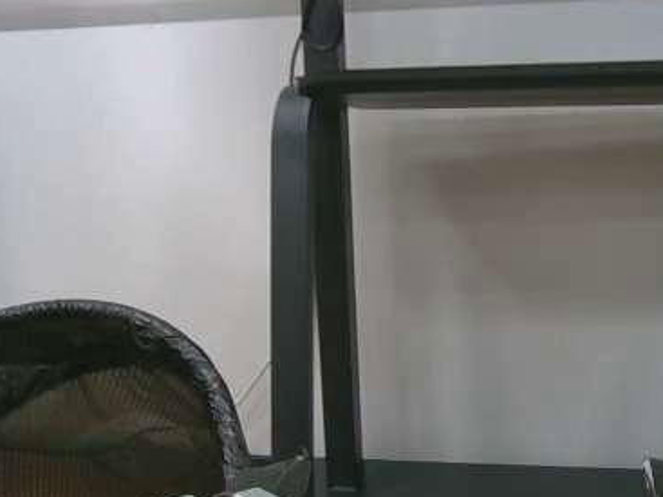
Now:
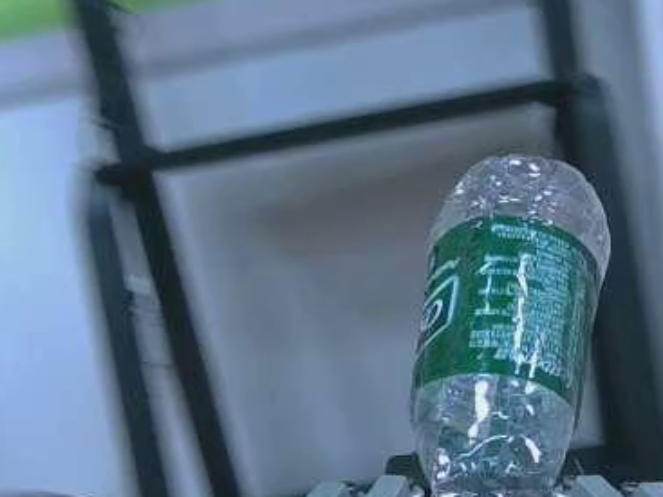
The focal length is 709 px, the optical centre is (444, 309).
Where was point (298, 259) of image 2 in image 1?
[460, 219]
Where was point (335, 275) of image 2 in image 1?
[493, 242]
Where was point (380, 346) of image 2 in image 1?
[524, 323]
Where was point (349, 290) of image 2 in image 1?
[505, 260]
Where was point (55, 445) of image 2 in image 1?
hidden
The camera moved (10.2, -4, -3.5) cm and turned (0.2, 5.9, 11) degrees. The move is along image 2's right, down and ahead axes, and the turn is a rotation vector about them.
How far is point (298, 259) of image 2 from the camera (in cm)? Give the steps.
Same point in image 1: (460, 219)
Lens distortion: small
Corrected for the turn = (460, 219) rotated by (-0.2, -5.9, -11) degrees = (370, 227)
Disparity in x = 370 - 298 = 72 px
Pixels from centre = 370 - 444 = -74 px
Depth = (focal length * move right - pixels from centre * move ahead) / disparity = (709 * 10.2 - (-74) * (-3.5)) / 72 = (7231.8 - 259) / 72 = 6972.8 / 72 = 96.8 cm
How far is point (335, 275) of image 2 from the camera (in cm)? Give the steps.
Same point in image 1: (493, 242)
Lens distortion: small
Corrected for the turn = (493, 242) rotated by (-0.2, -5.9, -11) degrees = (407, 243)
Disparity in x = 407 - 335 = 72 px
Pixels from centre = 407 - 444 = -37 px
Depth = (focal length * move right - pixels from centre * move ahead) / disparity = (709 * 10.2 - (-37) * (-3.5)) / 72 = (7231.8 - 129.5) / 72 = 7102.3 / 72 = 98.6 cm
